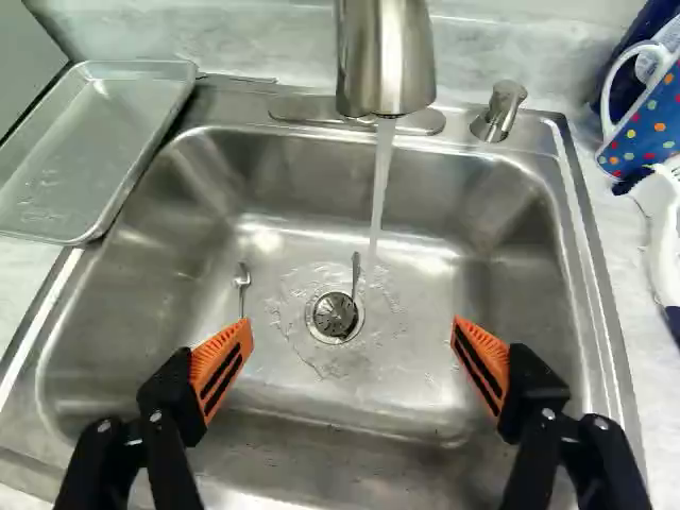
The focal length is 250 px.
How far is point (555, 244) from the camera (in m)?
0.303
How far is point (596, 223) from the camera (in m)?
0.309
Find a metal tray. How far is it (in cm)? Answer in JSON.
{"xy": [89, 148], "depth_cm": 35.7}
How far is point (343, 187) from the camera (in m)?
0.434
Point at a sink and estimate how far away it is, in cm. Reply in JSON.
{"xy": [425, 373], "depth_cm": 43.8}
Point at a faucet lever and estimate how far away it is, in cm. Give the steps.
Location: (500, 112)
Opposite edges: (488, 104), (513, 120)
Apparent span = √((513 − 488)² + (120 − 104)²) = 30 px
True span ≈ 3.9 cm
Distance = focal length × true span ÷ apparent span = 250 × 3.9 ÷ 30 = 32.5 cm
